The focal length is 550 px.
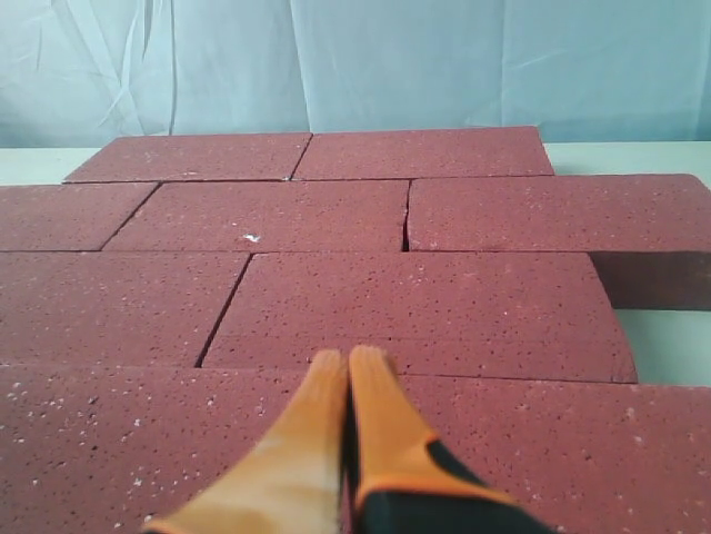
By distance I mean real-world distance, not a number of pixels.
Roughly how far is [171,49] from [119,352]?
482mm

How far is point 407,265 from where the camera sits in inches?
14.91

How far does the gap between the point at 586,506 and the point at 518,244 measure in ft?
0.642

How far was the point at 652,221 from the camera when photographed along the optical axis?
1.311 feet

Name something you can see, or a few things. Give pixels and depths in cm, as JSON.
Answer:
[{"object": "bricks", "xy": [422, 294], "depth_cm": 35.1}]

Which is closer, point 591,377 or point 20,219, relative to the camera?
point 591,377

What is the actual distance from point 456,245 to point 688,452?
0.192m

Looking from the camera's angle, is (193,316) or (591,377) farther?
(193,316)

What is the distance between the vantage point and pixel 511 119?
0.658 m

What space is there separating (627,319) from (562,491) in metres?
0.194

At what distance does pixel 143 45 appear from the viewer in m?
0.693

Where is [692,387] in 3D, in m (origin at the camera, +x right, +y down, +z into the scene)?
(0.167, 0.071, 0.273)

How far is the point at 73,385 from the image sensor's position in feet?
1.004

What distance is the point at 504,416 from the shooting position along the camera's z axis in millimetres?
267

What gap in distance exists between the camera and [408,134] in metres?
0.578

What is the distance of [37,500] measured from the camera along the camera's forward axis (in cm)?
24.9

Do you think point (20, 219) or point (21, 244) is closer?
point (21, 244)

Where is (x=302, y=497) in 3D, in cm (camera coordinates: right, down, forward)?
(-0.6, 3.0, 6.5)
